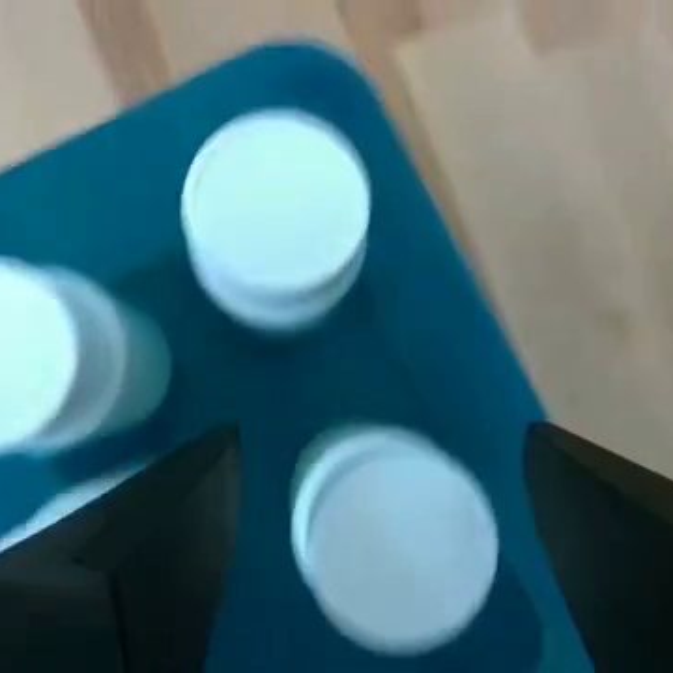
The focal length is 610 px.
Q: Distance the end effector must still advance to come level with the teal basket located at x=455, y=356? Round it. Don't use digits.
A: Eight centimetres.
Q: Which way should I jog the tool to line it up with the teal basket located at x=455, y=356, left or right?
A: Right.
